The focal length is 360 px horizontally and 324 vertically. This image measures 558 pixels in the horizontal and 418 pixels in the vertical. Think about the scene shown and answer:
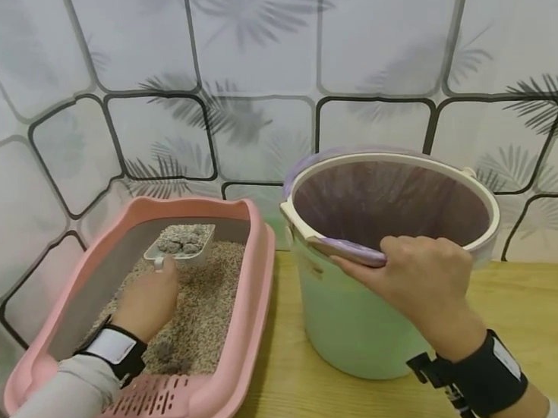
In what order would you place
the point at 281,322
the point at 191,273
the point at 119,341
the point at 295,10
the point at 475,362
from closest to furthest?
the point at 475,362 → the point at 119,341 → the point at 295,10 → the point at 281,322 → the point at 191,273

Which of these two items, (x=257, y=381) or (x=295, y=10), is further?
(x=257, y=381)

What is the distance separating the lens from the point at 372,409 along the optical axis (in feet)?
1.739

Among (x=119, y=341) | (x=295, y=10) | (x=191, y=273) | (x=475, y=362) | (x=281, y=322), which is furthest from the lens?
(x=191, y=273)

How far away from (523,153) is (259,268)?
498 mm

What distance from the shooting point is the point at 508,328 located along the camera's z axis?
2.094 ft

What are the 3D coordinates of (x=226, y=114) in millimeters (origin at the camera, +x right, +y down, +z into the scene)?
(-93, -187, 638)

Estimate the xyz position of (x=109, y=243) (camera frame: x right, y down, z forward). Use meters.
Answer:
(-0.316, 0.070, 0.683)

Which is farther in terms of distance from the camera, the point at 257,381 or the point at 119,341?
the point at 257,381

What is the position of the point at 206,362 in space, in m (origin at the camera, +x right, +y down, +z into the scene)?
(-0.115, 0.268, 0.587)

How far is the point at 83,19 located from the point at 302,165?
423mm

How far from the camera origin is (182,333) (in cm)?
63.9

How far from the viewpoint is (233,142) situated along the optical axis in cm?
67.3

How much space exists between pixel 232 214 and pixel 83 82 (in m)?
0.367

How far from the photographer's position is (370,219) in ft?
1.955

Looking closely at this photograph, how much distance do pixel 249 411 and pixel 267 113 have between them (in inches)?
20.42

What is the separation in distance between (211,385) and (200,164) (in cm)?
43.0

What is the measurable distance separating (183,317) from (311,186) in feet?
1.180

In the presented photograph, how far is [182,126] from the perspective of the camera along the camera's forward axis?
66.6cm

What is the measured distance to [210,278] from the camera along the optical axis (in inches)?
29.17

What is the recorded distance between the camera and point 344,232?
1.979 feet

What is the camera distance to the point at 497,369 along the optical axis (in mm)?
325

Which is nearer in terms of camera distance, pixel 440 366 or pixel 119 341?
pixel 440 366
